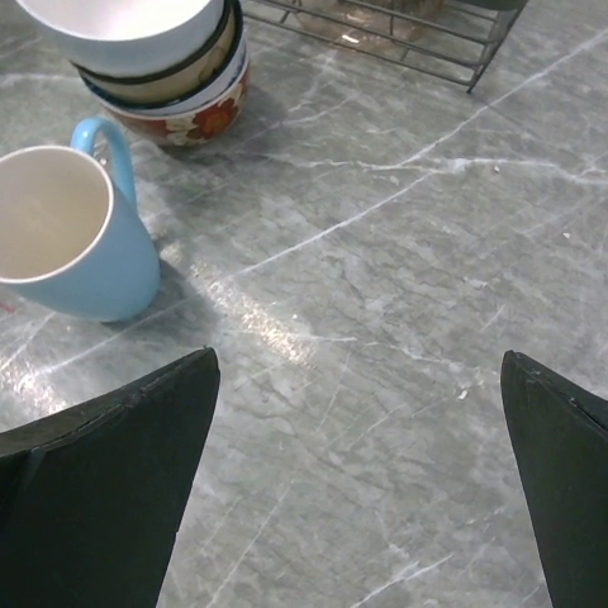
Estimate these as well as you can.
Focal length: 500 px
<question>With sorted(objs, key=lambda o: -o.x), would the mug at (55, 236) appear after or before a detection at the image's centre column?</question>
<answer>after</answer>
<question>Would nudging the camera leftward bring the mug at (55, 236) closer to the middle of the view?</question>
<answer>yes</answer>
